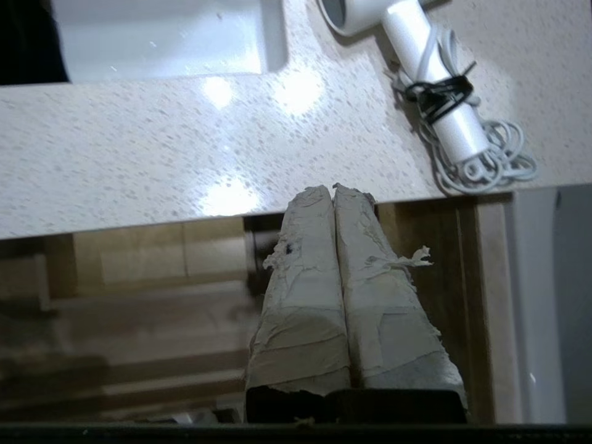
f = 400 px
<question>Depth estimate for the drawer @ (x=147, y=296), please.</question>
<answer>90.8 centimetres</answer>
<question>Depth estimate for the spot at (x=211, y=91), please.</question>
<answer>36.1 centimetres</answer>
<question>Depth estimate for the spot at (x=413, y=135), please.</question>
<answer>38.1 centimetres</answer>
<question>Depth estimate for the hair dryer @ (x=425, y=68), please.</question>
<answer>33.5 centimetres</answer>
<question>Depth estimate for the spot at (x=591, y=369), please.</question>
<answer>63.6 centimetres</answer>
